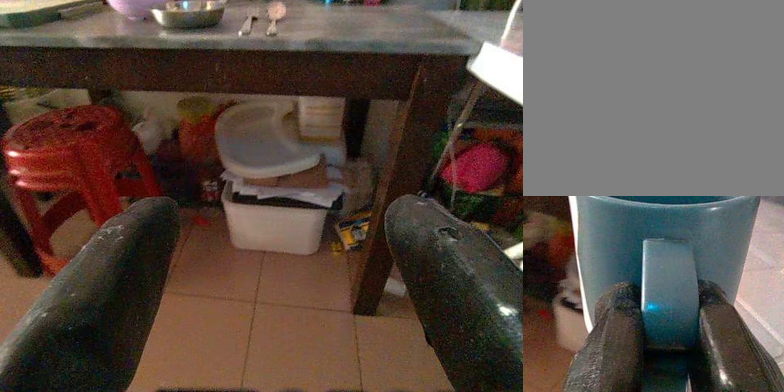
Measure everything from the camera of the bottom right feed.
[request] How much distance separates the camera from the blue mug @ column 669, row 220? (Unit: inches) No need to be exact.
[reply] Its depth is about 3 in.
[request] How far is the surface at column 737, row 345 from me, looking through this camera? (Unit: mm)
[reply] Close to 64 mm.
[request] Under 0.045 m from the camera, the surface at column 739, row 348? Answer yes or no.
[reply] No
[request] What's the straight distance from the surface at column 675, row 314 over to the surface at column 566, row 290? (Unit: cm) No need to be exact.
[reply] Approximately 97 cm.
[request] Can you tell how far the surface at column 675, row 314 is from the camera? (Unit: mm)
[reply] Maybe 72 mm.
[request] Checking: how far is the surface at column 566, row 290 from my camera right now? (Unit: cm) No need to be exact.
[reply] It's 99 cm away.
